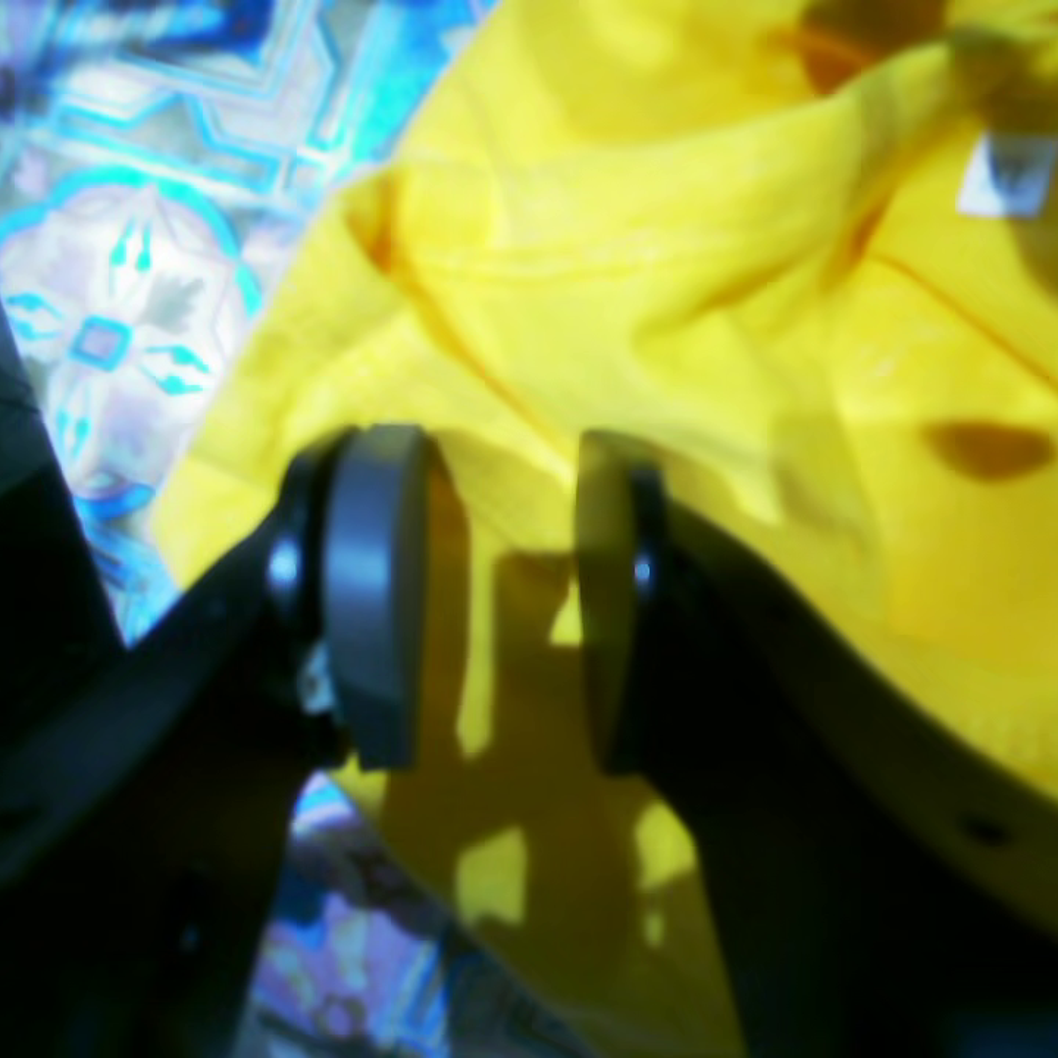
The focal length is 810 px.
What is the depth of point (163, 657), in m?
0.077
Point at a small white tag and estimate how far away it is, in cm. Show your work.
Pixel: (1007, 175)
Edge pixels: (1006, 218), (1013, 135)
Size in the image = sqrt((1013 - 1006)^2 + (218 - 135)^2) = 83 px
Physical size: about 1.4 cm
Depth = focal length * physical size / size in the image = 810 * 1.4 / 83 = 13.7 cm
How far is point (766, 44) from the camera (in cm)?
14.7
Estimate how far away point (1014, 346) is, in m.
0.140
